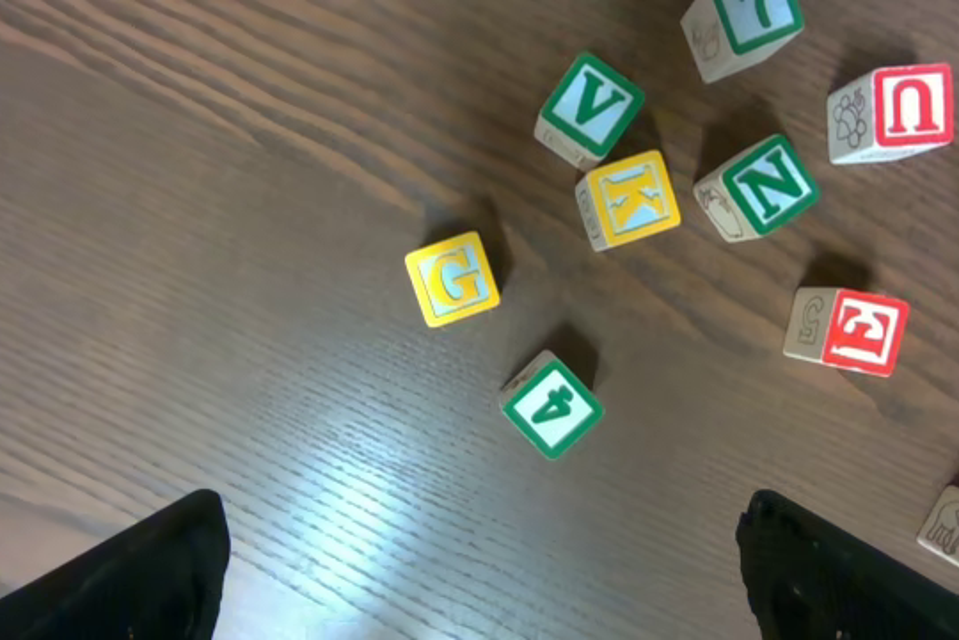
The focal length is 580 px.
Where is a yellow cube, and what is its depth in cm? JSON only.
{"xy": [448, 265], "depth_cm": 22.2}
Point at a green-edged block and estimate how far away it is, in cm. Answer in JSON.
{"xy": [554, 409], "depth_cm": 22.5}
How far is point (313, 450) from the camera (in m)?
0.257
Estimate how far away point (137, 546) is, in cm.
7.5
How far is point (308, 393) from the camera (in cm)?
25.6
